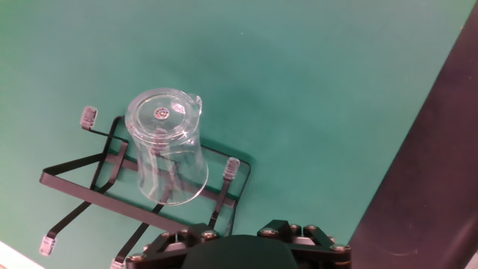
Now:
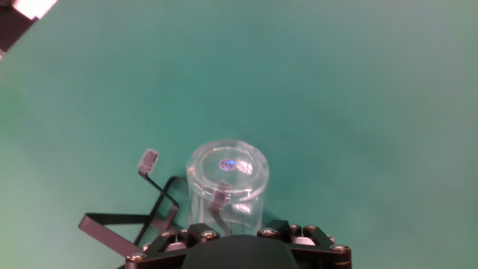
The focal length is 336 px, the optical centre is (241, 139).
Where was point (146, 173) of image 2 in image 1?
[89, 128]
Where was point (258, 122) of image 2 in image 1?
[191, 58]
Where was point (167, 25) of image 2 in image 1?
out of view
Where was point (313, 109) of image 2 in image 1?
[240, 40]
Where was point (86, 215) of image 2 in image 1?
[44, 171]
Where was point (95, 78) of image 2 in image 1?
[18, 24]
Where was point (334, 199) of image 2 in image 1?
[263, 121]
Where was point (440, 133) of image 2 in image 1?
[350, 54]
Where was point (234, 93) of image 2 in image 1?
[163, 29]
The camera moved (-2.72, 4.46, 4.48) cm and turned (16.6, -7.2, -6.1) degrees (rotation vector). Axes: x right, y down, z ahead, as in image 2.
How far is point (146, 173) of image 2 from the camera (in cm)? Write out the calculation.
Same point in image 1: (89, 128)
Lens distortion: small
Corrected for the turn = (89, 128) rotated by (-16.6, 7.2, 6.1) degrees = (131, 212)
Shift in y = 212 − 173 = 39 px
Pixels from centre = 212 − 139 = 73 px
Depth = (focal length × move down − pixels from centre × move ahead) / shift = (336 × 4.46 − 73 × 4.48) / 39 = (1498.56 − 327.04) / 39 = 1171.52 / 39 = 30.0 cm
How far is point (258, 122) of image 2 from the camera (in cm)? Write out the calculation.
Same point in image 1: (191, 58)
Lens distortion: small
Corrected for the turn = (191, 58) rotated by (-16.6, 7.2, 6.1) degrees = (238, 155)
Shift in y = 155 − 122 = 33 px
Pixels from centre = 155 − 139 = 16 px
Depth = (focal length × move down − pixels from centre × move ahead) / shift = (336 × 4.46 − 16 × 4.48) / 33 = (1498.56 − 71.68) / 33 = 1426.88 / 33 = 43.2 cm
